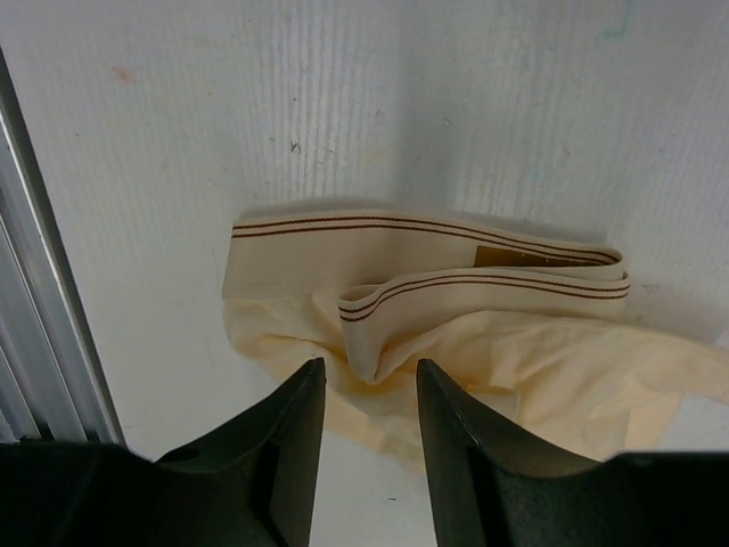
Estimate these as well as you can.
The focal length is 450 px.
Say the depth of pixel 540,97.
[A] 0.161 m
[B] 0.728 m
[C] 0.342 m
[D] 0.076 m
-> [A] 0.161 m
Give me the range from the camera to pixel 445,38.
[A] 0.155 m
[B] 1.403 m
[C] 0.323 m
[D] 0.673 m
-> [A] 0.155 m
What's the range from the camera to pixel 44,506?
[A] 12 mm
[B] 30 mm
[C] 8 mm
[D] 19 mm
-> [B] 30 mm
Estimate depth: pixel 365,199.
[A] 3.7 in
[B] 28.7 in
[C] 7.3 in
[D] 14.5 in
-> [C] 7.3 in
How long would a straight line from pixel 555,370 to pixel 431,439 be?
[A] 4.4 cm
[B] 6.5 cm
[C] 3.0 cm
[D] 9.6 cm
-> [D] 9.6 cm
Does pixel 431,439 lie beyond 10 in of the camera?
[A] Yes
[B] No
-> [B] No
